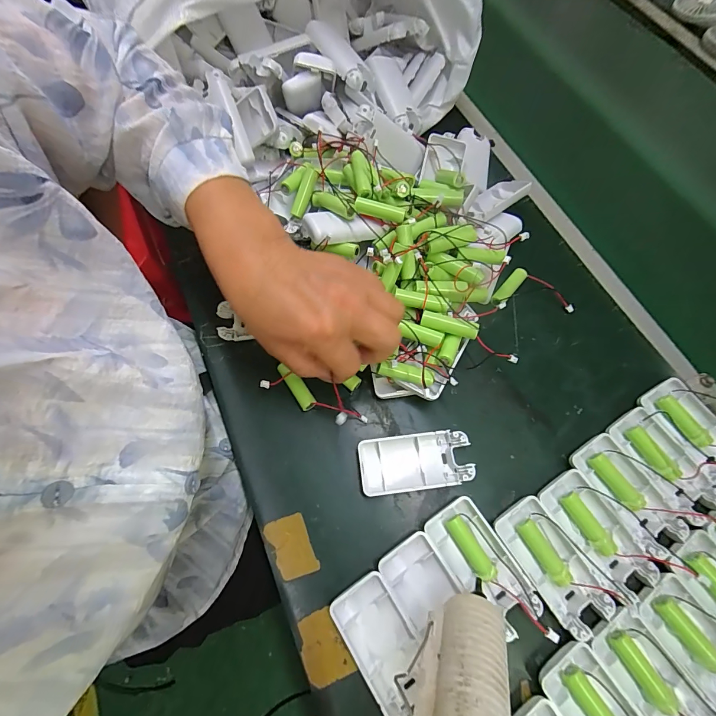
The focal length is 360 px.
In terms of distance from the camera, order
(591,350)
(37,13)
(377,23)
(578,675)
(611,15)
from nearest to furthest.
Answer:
(37,13) < (578,675) < (591,350) < (377,23) < (611,15)

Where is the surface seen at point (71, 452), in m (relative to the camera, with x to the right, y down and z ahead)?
(-0.149, 0.049, 0.185)

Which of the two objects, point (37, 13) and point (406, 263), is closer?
point (37, 13)

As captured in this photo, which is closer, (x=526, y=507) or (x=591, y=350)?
(x=526, y=507)

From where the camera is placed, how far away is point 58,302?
20.0cm

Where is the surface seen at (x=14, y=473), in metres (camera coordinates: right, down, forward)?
(-0.156, 0.053, 0.162)

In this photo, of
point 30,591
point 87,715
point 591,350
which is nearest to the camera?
point 30,591

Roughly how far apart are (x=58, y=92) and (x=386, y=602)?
1.324 ft

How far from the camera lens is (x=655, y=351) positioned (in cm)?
35.4

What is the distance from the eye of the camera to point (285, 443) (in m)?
0.320

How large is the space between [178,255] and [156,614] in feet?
1.129

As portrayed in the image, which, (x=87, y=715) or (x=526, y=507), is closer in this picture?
(x=526, y=507)

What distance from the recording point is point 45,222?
18.2 cm

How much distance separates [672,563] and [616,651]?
79 mm

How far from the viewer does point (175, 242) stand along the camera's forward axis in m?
0.377

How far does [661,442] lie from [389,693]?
0.298 m

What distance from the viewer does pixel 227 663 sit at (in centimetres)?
82.9

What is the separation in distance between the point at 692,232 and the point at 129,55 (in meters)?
0.593

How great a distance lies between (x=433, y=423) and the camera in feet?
1.083

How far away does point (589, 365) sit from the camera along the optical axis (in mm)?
351

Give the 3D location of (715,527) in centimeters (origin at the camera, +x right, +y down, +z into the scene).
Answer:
(28.5, 13.5, 28.4)

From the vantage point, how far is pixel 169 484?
0.215 metres

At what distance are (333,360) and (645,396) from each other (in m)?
0.298
